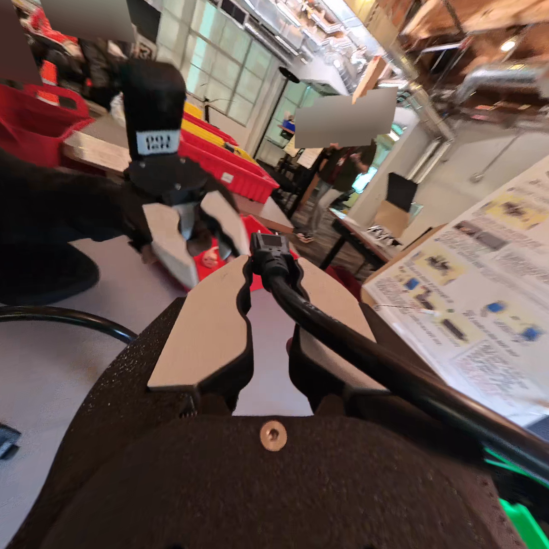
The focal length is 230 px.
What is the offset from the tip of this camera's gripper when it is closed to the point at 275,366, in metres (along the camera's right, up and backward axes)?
(0.002, -0.177, -0.277)

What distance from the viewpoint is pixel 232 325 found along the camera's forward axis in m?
0.082

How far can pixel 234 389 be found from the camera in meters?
0.072

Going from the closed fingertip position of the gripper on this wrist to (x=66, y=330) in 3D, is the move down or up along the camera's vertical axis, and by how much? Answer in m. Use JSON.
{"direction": "down", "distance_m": 0.082}

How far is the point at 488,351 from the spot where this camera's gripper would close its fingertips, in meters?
0.374

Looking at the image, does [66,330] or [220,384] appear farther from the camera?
[66,330]

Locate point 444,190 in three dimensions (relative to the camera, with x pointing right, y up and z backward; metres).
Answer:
(3.173, 1.569, -4.307)

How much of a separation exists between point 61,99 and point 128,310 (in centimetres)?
131.5

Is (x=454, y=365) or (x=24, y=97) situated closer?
(x=454, y=365)

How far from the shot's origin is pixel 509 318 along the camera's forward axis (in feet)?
1.084

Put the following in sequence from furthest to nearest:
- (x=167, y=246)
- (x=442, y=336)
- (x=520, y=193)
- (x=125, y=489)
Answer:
(x=520, y=193) > (x=442, y=336) > (x=167, y=246) > (x=125, y=489)

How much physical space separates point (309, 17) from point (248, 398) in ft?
20.806

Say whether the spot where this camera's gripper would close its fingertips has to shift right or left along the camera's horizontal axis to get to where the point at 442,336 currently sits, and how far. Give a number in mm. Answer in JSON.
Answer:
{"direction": "right", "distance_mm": 267}

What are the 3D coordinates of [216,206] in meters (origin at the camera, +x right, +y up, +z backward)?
(-0.059, 0.069, -0.231)

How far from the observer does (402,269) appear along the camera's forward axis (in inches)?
17.82

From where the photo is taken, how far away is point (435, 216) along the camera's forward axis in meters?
4.345

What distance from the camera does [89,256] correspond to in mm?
390

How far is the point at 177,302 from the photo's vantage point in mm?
94

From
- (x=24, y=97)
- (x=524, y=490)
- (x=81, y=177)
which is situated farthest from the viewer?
(x=524, y=490)

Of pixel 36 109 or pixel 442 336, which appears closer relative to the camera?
pixel 442 336

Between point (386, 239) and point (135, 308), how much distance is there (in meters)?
2.239

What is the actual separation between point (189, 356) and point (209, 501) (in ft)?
0.120

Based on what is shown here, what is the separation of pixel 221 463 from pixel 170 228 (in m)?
0.193

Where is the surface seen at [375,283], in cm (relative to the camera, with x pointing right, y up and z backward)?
(20.6, -1.9, -46.9)

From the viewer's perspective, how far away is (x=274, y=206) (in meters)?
1.128

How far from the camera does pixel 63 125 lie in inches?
33.17

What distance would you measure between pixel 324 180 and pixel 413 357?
351.3 cm
